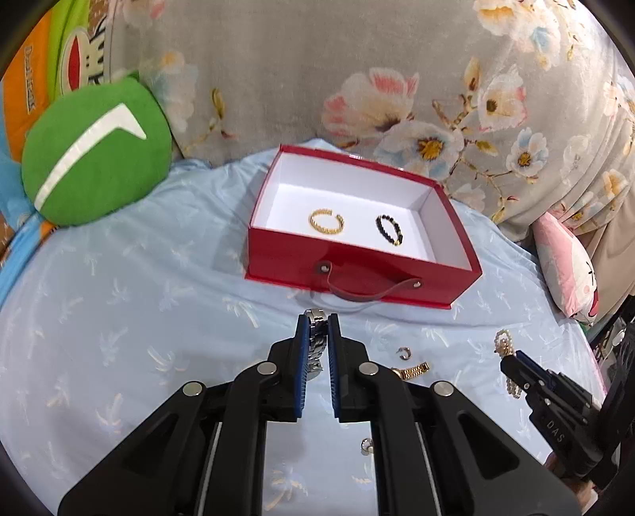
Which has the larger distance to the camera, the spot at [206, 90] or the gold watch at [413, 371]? The spot at [206, 90]
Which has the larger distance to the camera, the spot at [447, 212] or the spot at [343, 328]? The spot at [447, 212]
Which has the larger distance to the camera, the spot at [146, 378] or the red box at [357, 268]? The red box at [357, 268]
